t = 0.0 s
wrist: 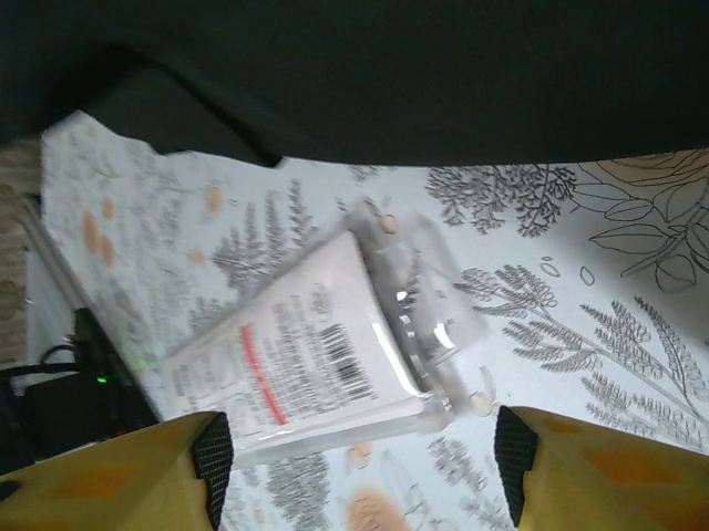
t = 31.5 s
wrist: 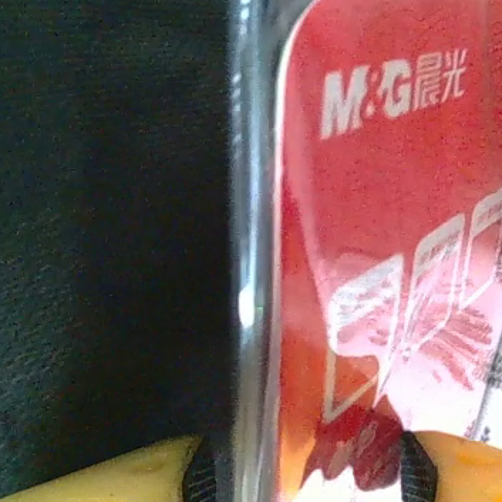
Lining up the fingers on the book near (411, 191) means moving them 14 millimetres right and 47 millimetres up.
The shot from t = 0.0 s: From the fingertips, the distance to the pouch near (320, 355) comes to 98 millimetres.
